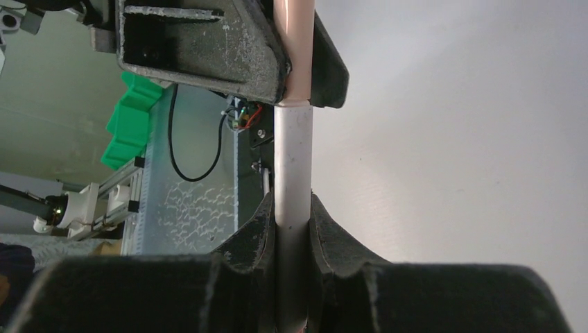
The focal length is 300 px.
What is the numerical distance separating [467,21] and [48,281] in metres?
0.398

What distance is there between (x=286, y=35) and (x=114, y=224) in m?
0.908

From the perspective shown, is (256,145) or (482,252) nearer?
(482,252)

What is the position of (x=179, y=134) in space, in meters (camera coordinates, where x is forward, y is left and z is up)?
(0.706, 0.277, 0.075)

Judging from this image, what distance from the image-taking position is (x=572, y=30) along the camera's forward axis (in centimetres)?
25.9

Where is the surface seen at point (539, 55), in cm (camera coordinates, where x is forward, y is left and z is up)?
(27.1, -22.3, 10.2)

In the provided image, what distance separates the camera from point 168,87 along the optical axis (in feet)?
2.694

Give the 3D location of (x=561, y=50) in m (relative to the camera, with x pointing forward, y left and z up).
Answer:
(0.260, -0.234, 0.102)

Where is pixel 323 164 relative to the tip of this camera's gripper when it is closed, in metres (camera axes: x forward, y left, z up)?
(0.253, -0.038, 0.020)

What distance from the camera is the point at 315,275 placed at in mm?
76

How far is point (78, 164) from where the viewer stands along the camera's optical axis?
1.808 metres

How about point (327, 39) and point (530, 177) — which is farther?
point (530, 177)

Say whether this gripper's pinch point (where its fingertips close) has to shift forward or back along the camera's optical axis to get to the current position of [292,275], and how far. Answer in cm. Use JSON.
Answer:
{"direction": "back", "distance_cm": 4.5}

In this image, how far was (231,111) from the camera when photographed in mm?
573

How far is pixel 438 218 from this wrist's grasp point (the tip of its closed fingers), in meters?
0.202

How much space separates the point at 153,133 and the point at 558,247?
843mm

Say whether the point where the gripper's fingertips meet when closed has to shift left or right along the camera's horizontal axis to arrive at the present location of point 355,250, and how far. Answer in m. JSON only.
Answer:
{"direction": "right", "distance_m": 0.018}

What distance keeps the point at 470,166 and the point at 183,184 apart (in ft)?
1.753

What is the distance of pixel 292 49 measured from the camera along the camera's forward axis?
0.088 m

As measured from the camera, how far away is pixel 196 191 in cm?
58.6

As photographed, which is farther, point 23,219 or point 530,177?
point 23,219

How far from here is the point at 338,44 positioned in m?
0.443

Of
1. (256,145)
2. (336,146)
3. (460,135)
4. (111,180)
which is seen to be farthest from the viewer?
(111,180)

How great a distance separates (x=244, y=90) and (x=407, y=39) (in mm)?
342

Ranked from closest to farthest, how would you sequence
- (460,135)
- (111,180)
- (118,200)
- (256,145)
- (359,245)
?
(359,245) < (460,135) < (256,145) < (118,200) < (111,180)

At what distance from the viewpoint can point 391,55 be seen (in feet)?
1.235

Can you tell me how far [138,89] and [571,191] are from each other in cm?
87.7
